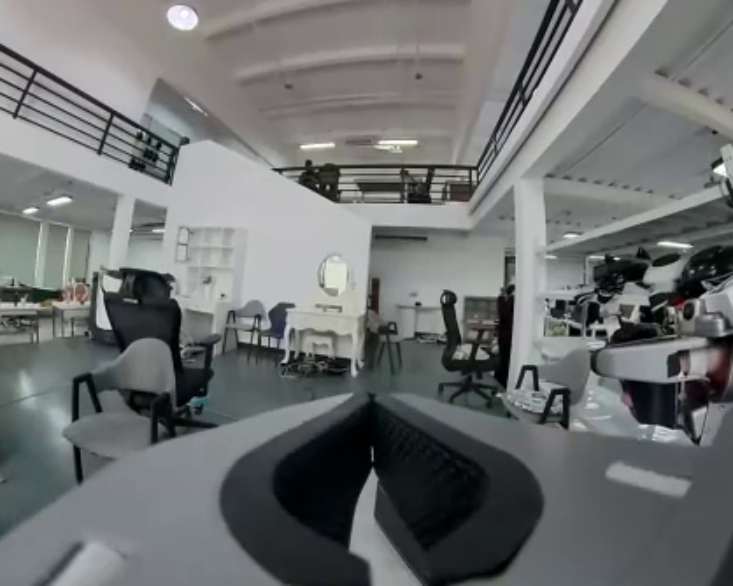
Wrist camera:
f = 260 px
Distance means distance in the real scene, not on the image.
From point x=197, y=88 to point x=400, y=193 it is 5.3 m.
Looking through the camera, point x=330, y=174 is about 5.8 m away.
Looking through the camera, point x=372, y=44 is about 4.3 m away.
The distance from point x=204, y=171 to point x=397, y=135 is 6.0 m.
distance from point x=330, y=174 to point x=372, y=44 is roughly 3.2 m
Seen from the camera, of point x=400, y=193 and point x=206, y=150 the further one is point x=400, y=193.
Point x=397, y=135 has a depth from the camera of 7.6 m.
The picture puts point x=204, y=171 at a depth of 4.1 m.
